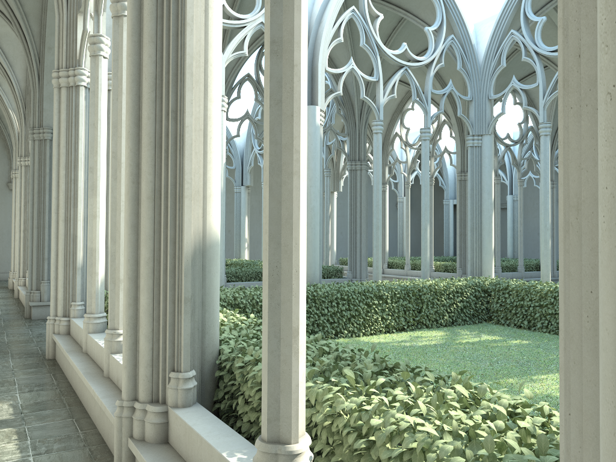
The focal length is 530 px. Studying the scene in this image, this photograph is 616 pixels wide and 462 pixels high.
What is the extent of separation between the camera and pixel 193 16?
3.51 m

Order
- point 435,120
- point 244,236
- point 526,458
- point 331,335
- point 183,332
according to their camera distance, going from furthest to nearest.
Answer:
point 244,236, point 435,120, point 331,335, point 183,332, point 526,458

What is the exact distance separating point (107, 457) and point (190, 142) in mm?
2493

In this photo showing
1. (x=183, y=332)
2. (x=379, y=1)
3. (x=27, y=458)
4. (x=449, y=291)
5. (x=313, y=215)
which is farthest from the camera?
(x=379, y=1)

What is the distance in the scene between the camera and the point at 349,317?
29.1 ft

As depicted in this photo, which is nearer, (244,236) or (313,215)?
(313,215)

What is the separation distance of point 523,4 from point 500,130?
59.8 feet

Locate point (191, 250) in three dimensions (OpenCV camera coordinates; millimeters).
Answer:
(-764, 128, 3501)

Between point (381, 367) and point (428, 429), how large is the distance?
1.23 m

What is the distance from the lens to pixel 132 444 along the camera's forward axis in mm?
3401

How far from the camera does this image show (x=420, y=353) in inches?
299

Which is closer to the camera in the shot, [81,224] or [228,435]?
[228,435]

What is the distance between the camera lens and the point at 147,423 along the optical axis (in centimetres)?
343

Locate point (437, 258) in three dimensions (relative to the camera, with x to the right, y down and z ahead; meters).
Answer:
(6.75, 1.46, 27.76)

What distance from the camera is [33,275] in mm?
11408

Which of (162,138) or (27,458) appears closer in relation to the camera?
(162,138)

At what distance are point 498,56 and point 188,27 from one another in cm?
979

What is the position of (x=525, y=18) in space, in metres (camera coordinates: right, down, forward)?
(4.51, -4.40, 11.07)

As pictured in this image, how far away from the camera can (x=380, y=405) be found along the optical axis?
2.46 metres

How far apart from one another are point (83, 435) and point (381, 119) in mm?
7910

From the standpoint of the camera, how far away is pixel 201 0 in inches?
144

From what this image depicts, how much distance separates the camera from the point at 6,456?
4062 millimetres

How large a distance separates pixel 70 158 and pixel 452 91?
7.94 m
